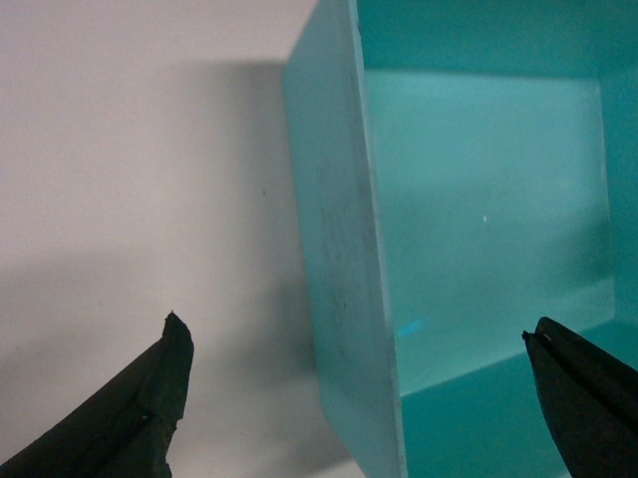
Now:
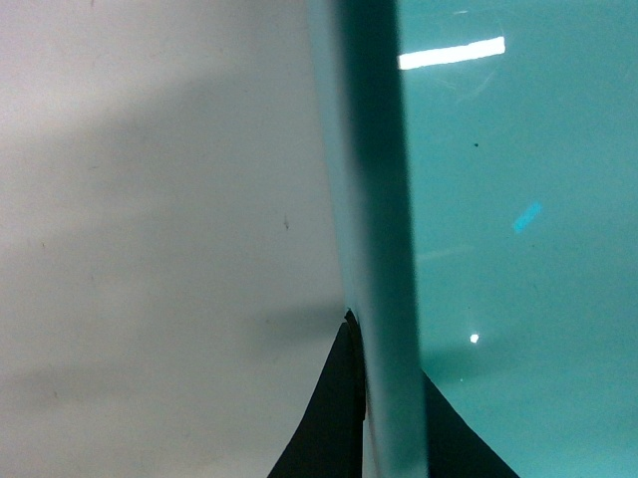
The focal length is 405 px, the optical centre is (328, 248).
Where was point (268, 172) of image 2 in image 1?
[263, 157]
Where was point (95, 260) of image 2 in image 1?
[161, 198]
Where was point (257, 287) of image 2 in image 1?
[254, 220]
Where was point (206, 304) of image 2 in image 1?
[224, 229]
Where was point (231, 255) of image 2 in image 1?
[241, 200]
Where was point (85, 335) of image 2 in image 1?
[147, 246]
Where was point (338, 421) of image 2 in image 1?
on the gripper
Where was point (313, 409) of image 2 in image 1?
on the gripper
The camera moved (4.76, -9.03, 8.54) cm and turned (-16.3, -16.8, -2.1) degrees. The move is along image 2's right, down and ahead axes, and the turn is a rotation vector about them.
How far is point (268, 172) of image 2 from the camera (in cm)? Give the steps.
Match in image 1: (263, 157)
Lens distortion: small
Corrected for the turn = (263, 157) rotated by (16.3, 16.8, 2.1) degrees = (389, 23)
Shift in y = 23 - 172 = -149 px
Pixels from centre = 23 - 248 = -225 px
Depth = (focal length * move down - pixels from centre * move ahead) / shift = (405 * (-9.03) - (-225) * 8.54) / (-149) = (-3657.15 - (-1921.5)) / (-149) = -1735.65 / (-149) = 11.6 cm
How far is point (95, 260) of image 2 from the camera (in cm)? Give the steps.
Match in image 1: (161, 198)
Lens distortion: small
Corrected for the turn = (161, 198) rotated by (16.3, 16.8, 2.1) degrees = (285, 77)
Shift in x = 285 - 95 = 190 px
Pixels from centre = 285 - 328 = -43 px
Depth = (focal length * move right - pixels from centre * move ahead) / shift = (405 * 4.76 - (-43) * 8.54) / 190 = (1927.8 - (-367.22)) / 190 = 2295.02 / 190 = 12.1 cm
